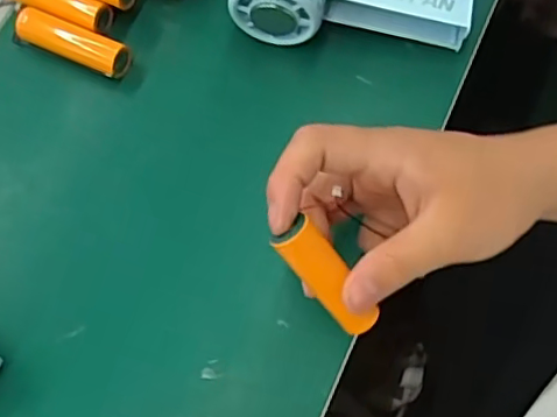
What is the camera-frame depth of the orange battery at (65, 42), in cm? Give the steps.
Edge pixels: (15, 19), (129, 66)
Real span parallel to the image plane ≈ 8.0 cm
Span in the image = √((129 − 15)² + (66 − 19)²) = 123 px
Focal length ≈ 650 px
Depth = focal length × real span / span in the image = 650 × 8.0 / 123 = 42.3 cm
